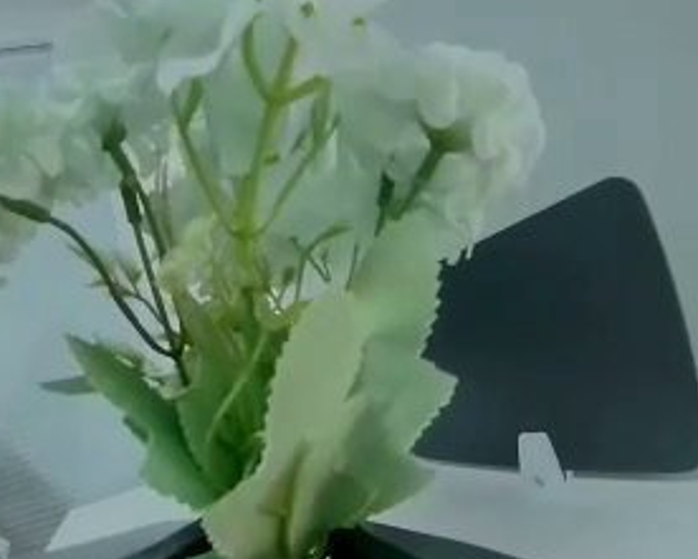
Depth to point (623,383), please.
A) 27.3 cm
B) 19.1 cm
A
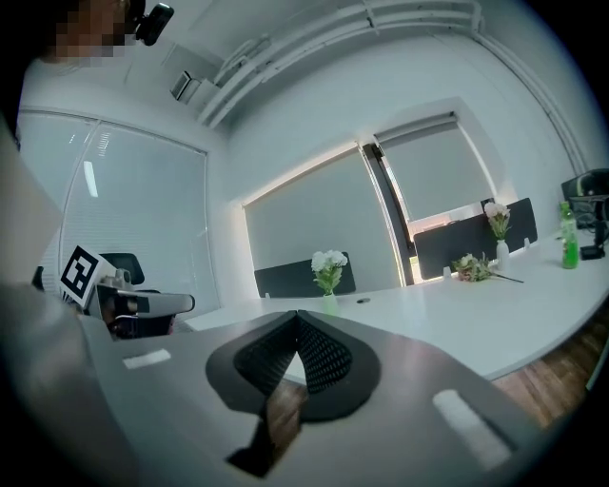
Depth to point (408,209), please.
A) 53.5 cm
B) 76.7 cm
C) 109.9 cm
B
